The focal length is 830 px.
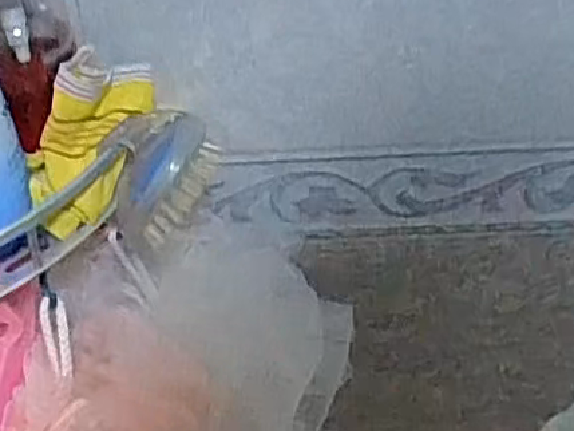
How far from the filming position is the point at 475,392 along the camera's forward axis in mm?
781

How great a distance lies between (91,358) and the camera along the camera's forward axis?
51.9 cm

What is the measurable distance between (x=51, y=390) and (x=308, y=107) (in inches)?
9.57

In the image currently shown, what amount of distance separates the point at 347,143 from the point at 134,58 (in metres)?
0.162

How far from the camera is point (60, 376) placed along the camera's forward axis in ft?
1.623

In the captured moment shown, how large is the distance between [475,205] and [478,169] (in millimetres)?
42

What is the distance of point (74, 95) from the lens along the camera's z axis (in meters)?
0.460

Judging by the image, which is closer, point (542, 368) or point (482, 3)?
point (482, 3)

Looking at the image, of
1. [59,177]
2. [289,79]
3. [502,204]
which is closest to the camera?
[59,177]

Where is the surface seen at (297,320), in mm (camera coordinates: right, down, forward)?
(7, 71, 576)

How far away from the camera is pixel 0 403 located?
19.18 inches

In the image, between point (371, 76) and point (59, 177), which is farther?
point (371, 76)

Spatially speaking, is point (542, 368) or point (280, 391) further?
point (542, 368)

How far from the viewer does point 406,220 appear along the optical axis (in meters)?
0.646

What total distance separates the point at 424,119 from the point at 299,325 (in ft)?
0.545

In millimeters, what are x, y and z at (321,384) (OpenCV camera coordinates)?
(23, 113, 577)

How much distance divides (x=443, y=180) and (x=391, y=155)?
46 millimetres

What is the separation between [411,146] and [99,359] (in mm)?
257

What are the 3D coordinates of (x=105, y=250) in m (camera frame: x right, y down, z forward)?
(-0.120, 0.023, 0.541)

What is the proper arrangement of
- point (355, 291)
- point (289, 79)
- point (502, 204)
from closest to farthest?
point (289, 79)
point (502, 204)
point (355, 291)

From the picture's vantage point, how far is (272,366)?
566 millimetres

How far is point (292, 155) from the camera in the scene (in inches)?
23.16

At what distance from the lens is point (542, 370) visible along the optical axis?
759mm
